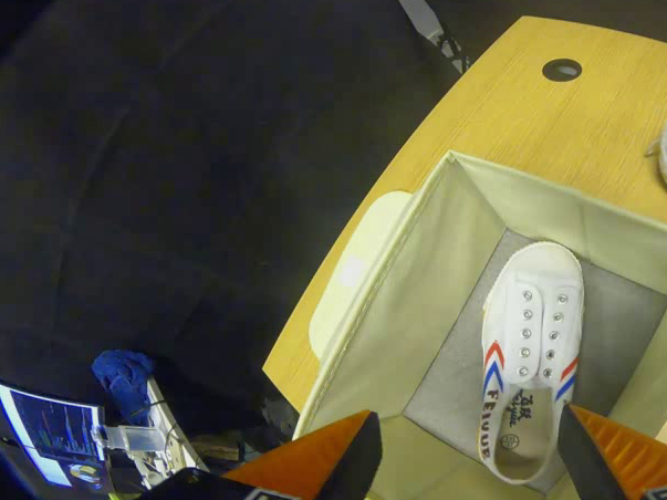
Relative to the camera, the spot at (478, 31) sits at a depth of 63.9 cm.
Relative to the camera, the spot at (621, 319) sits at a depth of 24.2 cm.
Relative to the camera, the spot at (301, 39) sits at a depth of 65.2 cm.
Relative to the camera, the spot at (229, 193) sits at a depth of 75.1 cm.
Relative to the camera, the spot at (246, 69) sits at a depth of 64.3 cm.
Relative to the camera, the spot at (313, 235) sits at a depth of 87.0 cm.
